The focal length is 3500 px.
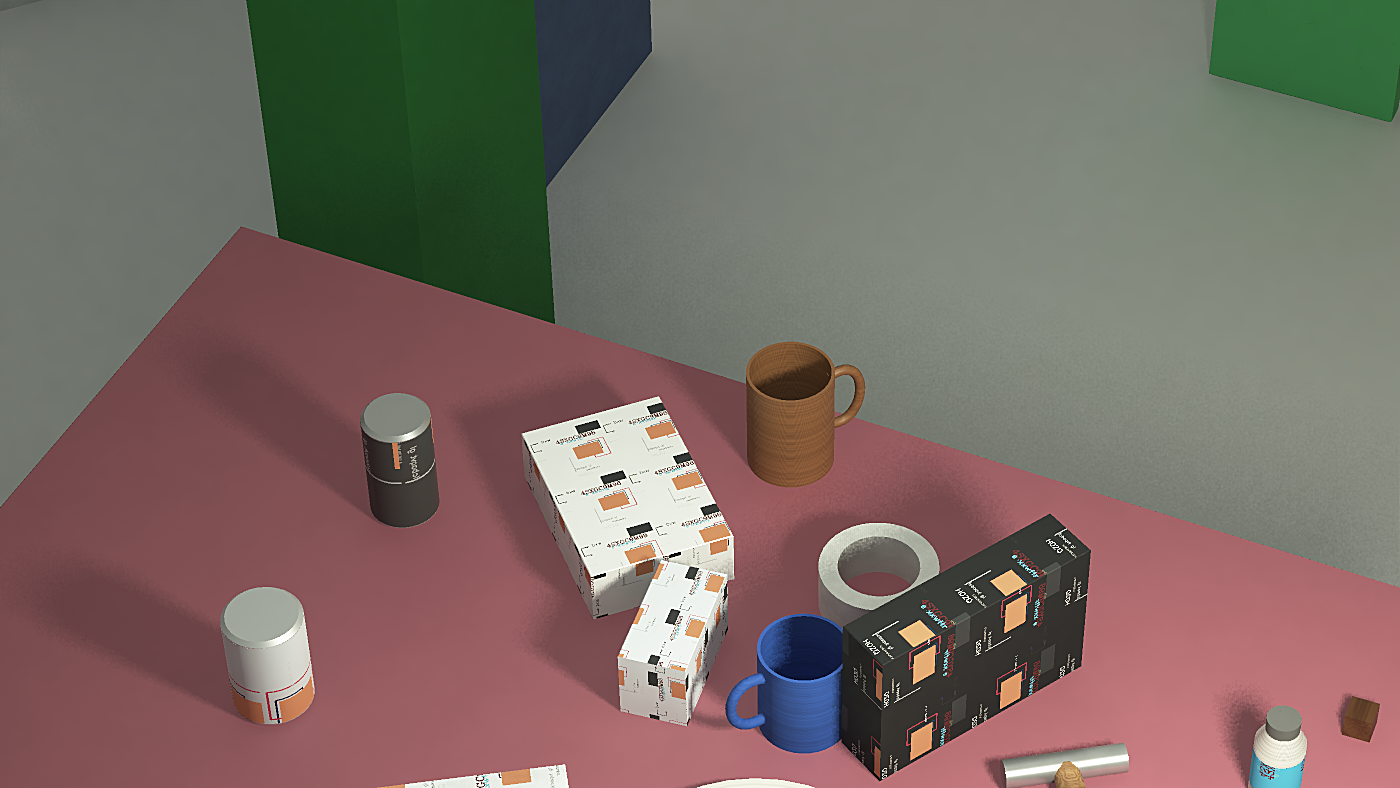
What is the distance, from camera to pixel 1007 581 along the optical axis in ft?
10.004

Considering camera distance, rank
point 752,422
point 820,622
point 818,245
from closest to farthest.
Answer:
point 820,622 → point 752,422 → point 818,245

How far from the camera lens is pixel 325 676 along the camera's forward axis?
3.191 meters

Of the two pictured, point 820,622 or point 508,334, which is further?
point 508,334

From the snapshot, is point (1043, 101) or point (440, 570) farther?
point (1043, 101)

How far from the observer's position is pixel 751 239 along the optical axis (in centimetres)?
491.3

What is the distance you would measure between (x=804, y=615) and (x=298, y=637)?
0.448m

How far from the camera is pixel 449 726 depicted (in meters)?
3.144

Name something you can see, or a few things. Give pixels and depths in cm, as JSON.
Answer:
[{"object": "can", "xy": [267, 655], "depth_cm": 308.1}, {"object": "block", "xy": [1360, 719], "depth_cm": 309.6}]

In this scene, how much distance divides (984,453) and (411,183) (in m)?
0.904

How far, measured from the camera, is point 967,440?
15.139ft

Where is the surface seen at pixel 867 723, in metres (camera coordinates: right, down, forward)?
(0.146, 0.288, 3.057)

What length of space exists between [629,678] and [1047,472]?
1.548 m

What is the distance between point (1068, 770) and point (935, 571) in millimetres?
245

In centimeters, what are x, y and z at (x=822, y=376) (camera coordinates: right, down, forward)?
(11.7, -1.7, 334.3)

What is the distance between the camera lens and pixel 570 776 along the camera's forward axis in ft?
10.168

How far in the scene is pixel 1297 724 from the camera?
9.839ft

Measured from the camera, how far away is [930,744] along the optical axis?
3102 mm
